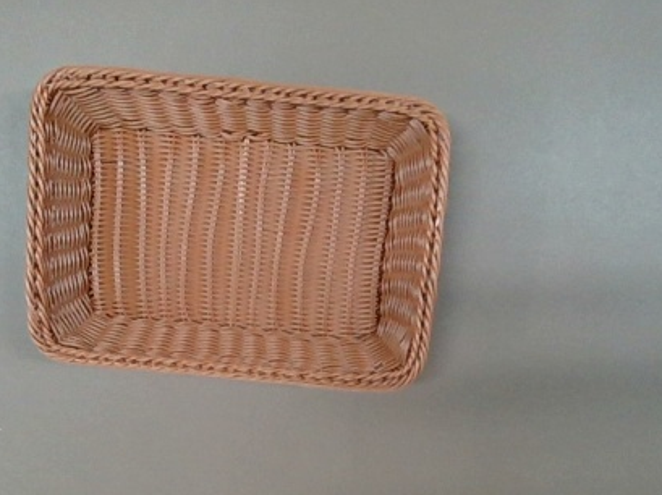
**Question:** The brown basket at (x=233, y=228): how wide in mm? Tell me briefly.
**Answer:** Around 242 millimeters across.

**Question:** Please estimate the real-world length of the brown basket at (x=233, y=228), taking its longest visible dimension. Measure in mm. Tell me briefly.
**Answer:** Probably 340 millimeters.

